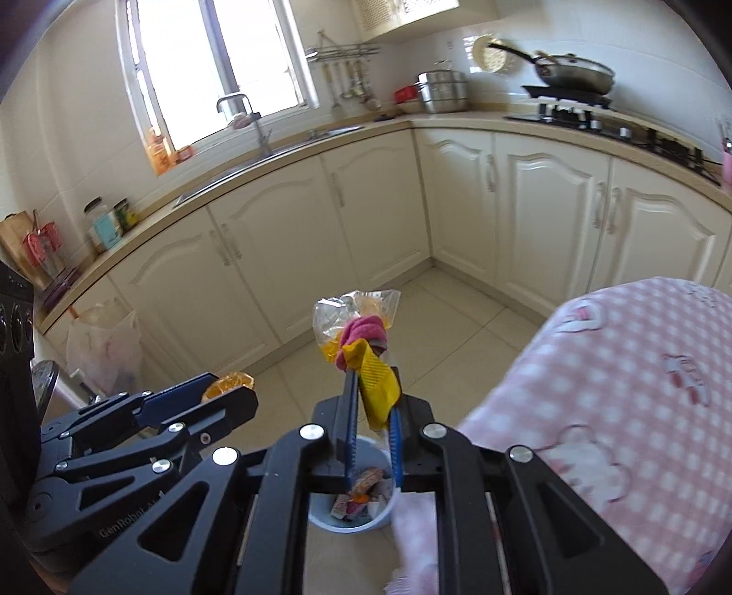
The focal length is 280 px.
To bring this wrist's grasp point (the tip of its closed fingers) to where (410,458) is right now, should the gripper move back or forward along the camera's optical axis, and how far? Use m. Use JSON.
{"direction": "back", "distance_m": 0.057}

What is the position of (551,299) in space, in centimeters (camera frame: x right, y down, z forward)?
(67.6, -2.6, 89.2)

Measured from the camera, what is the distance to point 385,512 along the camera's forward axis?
46.2 centimetres

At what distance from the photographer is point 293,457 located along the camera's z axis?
2.64 inches

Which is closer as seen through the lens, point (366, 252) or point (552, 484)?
point (552, 484)

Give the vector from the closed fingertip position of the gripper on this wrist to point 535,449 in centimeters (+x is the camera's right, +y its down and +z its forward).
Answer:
(10.0, 5.0, 0.4)

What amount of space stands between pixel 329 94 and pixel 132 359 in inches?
61.95

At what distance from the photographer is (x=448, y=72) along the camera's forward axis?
0.978 m

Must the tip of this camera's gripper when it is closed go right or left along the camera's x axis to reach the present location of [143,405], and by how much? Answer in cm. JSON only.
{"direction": "left", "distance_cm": 12.4}

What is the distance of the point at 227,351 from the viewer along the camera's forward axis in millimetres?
1031

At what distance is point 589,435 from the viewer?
125 millimetres

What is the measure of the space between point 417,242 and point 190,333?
3.543ft

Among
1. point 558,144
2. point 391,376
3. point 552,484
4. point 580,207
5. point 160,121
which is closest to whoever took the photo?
point 552,484

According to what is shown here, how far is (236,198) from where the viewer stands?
31.10 inches

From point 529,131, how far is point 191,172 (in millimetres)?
1439

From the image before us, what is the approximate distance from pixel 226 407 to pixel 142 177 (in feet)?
4.856

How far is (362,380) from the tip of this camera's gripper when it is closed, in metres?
0.019

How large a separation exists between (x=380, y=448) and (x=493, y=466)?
0.577 m

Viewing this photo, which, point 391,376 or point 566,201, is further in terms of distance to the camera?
point 566,201

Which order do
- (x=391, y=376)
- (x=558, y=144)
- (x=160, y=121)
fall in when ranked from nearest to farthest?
1. (x=391, y=376)
2. (x=558, y=144)
3. (x=160, y=121)

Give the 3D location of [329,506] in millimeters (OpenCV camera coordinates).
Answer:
(-108, 548, 628)

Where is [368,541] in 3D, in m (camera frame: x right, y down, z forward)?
(-0.001, 0.665, 0.596)

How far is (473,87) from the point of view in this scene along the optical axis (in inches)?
43.35

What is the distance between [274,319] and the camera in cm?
109.1

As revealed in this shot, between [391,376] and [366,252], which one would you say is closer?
[391,376]

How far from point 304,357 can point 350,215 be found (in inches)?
24.81

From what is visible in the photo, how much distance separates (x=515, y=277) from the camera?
1007 mm
